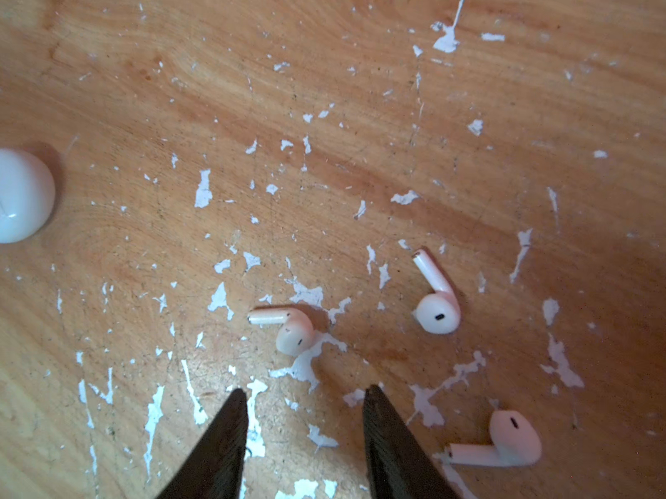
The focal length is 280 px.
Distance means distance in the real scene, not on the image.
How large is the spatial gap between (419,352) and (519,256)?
0.057 m

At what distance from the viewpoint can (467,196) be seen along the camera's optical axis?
0.133 m

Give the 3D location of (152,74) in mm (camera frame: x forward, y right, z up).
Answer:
(153, -106, 97)

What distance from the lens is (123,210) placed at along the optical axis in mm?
145

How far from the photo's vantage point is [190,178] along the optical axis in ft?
0.471

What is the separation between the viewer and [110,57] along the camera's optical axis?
0.512 ft

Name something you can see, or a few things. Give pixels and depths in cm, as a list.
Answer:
- white round disc (5, 194): 12.9 cm

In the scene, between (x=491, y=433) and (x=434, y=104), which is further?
(x=434, y=104)

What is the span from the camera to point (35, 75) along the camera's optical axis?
0.159 m

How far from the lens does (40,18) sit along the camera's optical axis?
164 millimetres

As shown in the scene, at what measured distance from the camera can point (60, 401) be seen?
0.445 feet

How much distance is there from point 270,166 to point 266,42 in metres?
0.067

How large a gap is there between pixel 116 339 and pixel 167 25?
0.171 meters

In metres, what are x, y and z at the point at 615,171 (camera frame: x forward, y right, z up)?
(0.130, 0.118, 0.031)

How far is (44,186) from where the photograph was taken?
0.454ft

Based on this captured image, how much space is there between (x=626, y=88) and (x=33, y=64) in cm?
32.6

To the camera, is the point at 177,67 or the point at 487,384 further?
the point at 177,67
